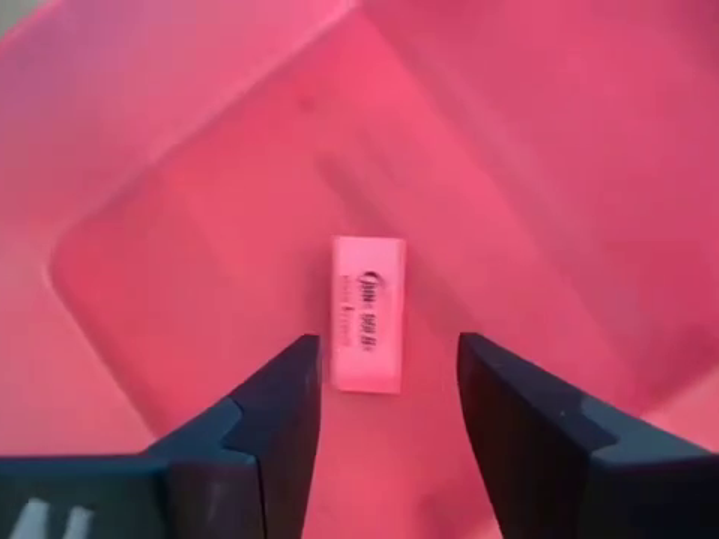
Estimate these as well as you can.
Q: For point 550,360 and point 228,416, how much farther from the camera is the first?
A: 9.3 cm
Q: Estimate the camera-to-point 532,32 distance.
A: 15.9 cm
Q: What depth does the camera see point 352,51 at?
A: 16.2 cm
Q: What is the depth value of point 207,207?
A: 16.5 cm
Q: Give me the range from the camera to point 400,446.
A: 16.3 cm
